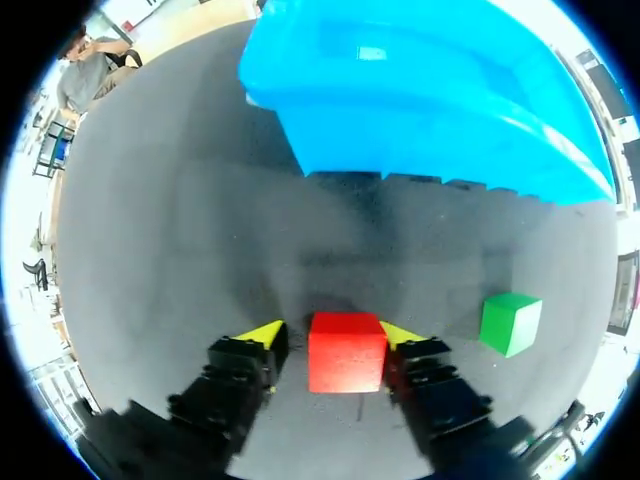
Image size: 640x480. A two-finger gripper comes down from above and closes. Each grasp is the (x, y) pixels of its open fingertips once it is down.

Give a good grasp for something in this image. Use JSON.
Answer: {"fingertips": [[288, 341], [398, 343]]}

